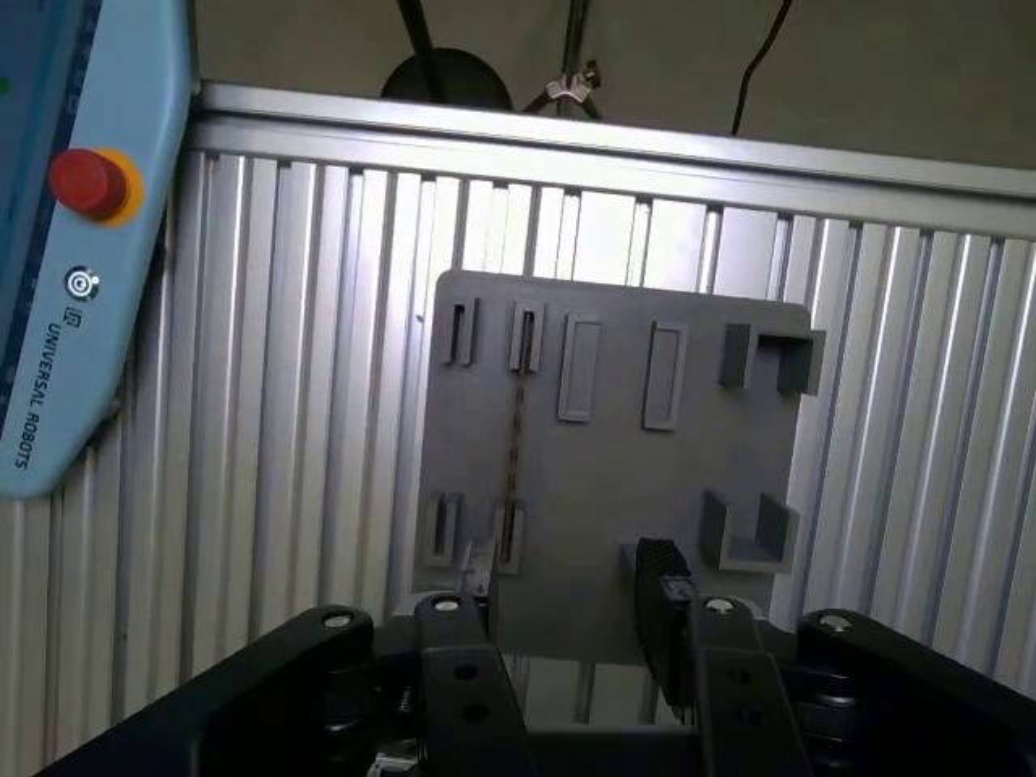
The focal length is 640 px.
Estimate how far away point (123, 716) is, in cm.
38.0
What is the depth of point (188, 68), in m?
0.306
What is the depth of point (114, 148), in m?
0.306
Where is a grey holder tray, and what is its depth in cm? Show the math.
Location: (659, 413)
Opposite edges: (597, 659), (632, 288)
Span in the image = √((632 - 597)² + (659 - 288)²) = 373 px
Real span ≈ 21.4 cm
Distance from the camera = focal length · real span / span in the image = 640 · 21.4 / 373 = 36.7 cm
